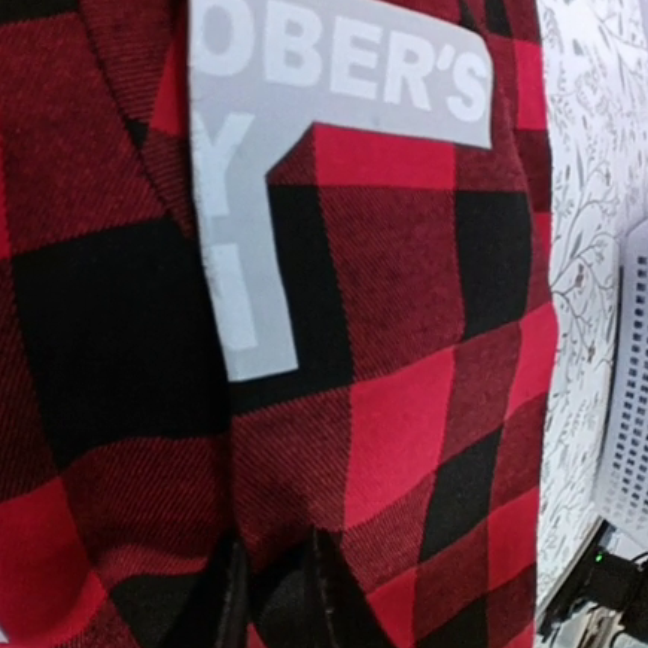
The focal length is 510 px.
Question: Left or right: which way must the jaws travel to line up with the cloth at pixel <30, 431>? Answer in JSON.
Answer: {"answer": "left"}

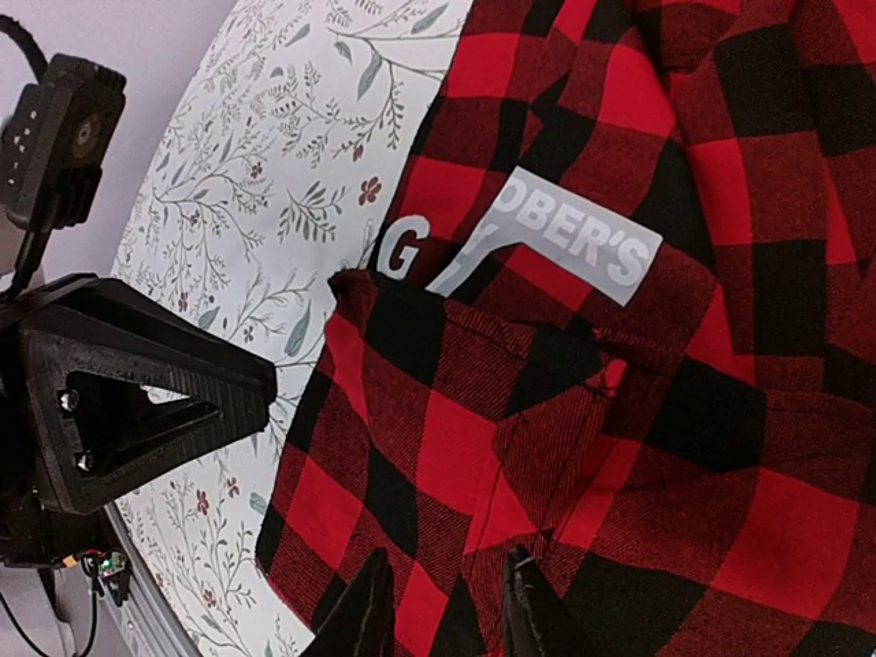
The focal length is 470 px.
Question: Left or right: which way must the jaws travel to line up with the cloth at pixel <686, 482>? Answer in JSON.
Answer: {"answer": "right"}

